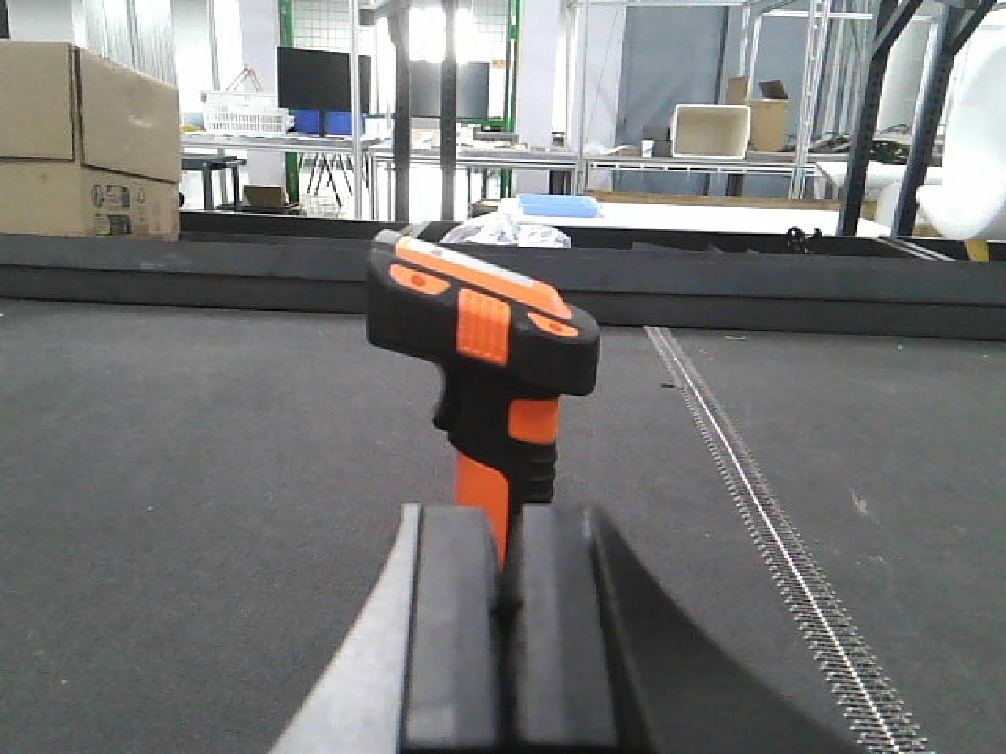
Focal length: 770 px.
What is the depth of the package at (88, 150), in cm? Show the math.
Actual span ≈ 21.5 cm
Edge pixels: (86, 235), (92, 53)
Span in pixels = sqrt((92 - 86)^2 + (235 - 53)^2) = 182 px
Depth = focal length * actual span / span in pixels = 770 * 21.5 / 182 = 91.0 cm
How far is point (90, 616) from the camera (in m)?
0.37
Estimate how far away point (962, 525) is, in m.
0.48
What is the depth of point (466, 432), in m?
0.33
